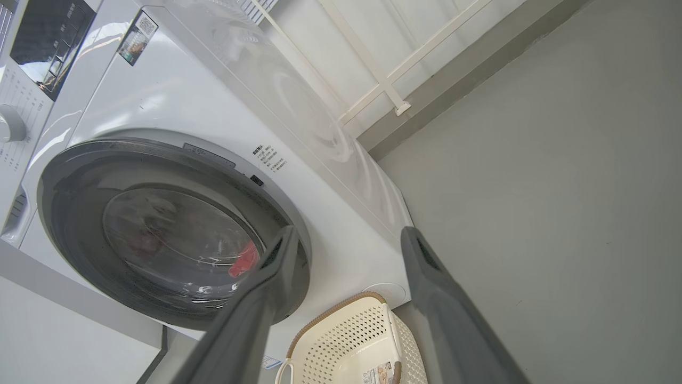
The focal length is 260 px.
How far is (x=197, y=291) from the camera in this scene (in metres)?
0.62

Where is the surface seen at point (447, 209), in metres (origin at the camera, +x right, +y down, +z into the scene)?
(0.326, -0.012, 0.787)

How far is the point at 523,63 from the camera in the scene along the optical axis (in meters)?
0.99

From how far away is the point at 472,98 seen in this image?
1.09 metres

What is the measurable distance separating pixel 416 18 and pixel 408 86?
0.969ft

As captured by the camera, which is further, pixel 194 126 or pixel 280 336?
pixel 280 336

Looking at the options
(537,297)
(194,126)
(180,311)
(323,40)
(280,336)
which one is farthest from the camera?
(323,40)

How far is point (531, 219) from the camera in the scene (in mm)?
584

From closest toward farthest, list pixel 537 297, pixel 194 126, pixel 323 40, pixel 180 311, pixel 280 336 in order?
pixel 194 126 < pixel 537 297 < pixel 180 311 < pixel 280 336 < pixel 323 40

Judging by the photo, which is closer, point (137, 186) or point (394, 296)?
point (137, 186)

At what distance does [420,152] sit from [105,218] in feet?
3.42

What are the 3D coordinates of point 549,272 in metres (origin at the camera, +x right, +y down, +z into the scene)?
(0.403, 0.113, 0.490)

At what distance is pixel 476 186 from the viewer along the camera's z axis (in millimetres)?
768

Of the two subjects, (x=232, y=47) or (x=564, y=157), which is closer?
(x=232, y=47)

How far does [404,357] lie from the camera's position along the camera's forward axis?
0.47 metres

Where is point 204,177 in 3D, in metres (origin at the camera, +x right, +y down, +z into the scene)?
(-0.198, -0.053, 0.380)

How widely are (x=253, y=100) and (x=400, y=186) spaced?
2.463 feet

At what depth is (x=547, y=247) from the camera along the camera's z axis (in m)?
0.52

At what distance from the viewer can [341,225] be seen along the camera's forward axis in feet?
1.62

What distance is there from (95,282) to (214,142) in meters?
0.44

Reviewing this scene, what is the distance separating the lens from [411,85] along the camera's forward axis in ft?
4.50

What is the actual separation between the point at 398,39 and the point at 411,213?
92.0 centimetres

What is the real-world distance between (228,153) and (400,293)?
475 mm
